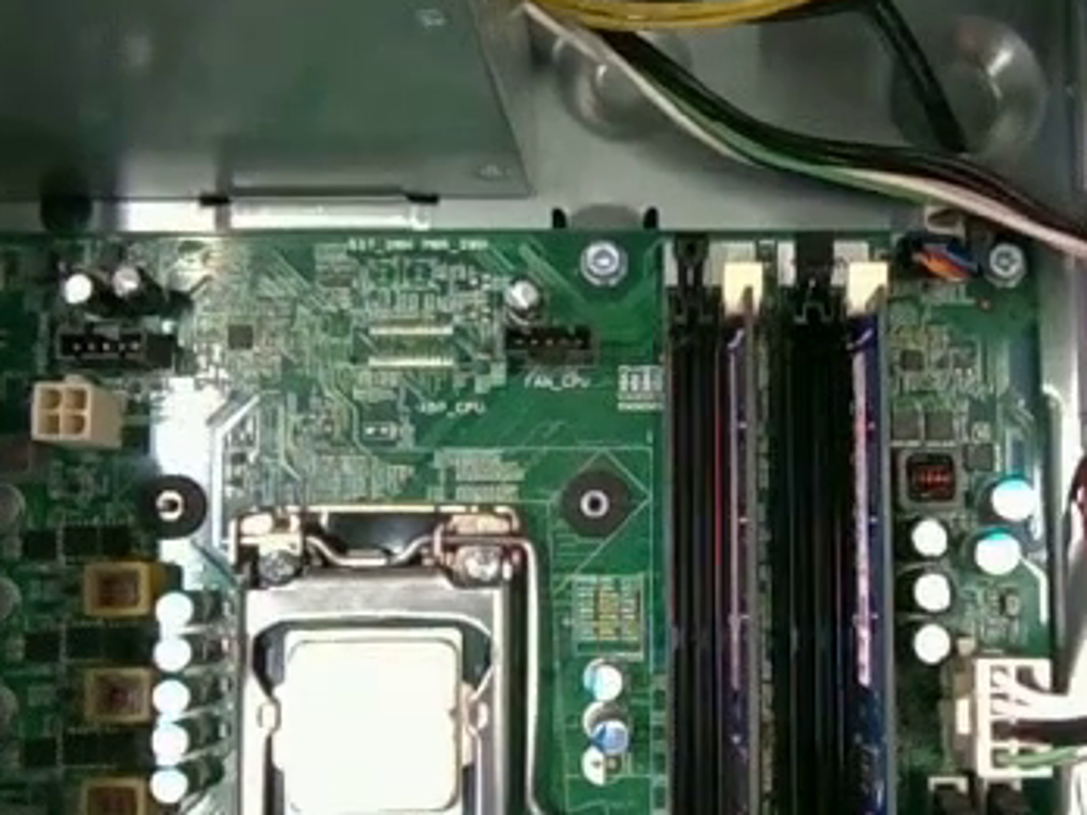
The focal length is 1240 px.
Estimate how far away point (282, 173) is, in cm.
22.0
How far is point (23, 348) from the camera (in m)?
0.221
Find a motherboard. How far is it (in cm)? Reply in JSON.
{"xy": [257, 669], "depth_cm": 21.0}
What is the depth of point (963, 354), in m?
0.223
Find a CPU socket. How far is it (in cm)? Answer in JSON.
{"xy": [388, 622], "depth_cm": 21.3}
